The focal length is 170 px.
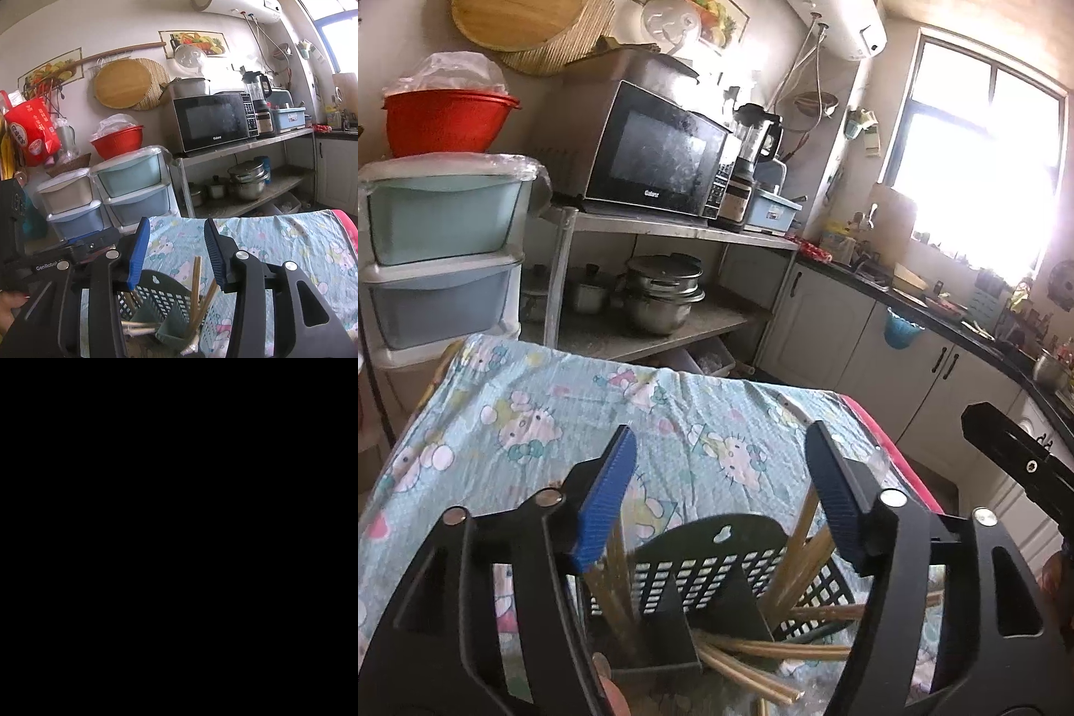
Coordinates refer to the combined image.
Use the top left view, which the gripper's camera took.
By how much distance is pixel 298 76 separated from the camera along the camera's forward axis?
1099 millimetres

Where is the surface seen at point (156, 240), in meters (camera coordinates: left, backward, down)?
(0.077, -0.562, 0.214)

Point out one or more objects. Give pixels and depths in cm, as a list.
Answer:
- microwave (211, 121): 78.0 cm

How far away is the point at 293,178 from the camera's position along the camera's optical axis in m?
1.078

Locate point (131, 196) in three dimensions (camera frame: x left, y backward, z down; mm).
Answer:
(212, -739, 81)

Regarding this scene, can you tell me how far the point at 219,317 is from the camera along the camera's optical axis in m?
0.236

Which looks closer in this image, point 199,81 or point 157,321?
point 157,321

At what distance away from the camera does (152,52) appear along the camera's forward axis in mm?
945

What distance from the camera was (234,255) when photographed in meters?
0.077

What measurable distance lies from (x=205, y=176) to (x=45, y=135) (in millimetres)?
1061

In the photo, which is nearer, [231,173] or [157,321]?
[157,321]

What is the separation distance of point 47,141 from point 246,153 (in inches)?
54.28

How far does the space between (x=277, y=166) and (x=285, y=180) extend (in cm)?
35.6

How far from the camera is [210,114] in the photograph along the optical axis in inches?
30.37

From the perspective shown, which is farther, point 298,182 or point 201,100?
point 298,182

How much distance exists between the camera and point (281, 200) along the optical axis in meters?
1.067

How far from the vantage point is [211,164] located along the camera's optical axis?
1.177 m

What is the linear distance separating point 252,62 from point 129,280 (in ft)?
5.574
